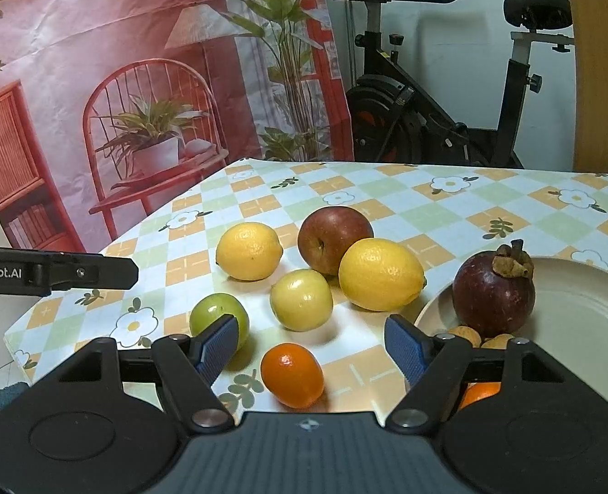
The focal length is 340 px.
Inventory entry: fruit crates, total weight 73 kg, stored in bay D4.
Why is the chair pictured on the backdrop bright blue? The chair on the backdrop isn't blue; it is red.
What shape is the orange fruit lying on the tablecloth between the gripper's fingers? The orange fruit is round, like a ball.
how far is the small orange near 292,375 from the green apple near 209,309 in real life
I need it in cm. Roughly is fine. 8 cm
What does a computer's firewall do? A firewall monitors network traffic and blocks connections that aren't allowed.
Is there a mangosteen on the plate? Yes, a mangosteen is sitting on the plate.
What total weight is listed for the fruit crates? The listed total weight is 73 kg.
